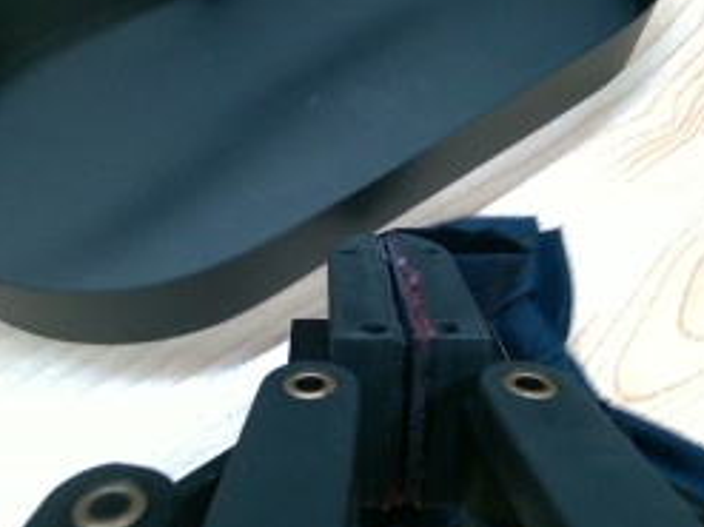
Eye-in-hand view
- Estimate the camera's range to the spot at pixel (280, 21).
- 24.5 centimetres
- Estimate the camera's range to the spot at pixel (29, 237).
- 18.7 centimetres
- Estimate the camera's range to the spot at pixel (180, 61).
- 23.1 centimetres
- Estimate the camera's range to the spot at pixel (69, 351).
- 16.9 centimetres
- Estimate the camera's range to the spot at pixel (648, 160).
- 21.4 centimetres
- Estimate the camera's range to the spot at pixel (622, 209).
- 20.2 centimetres
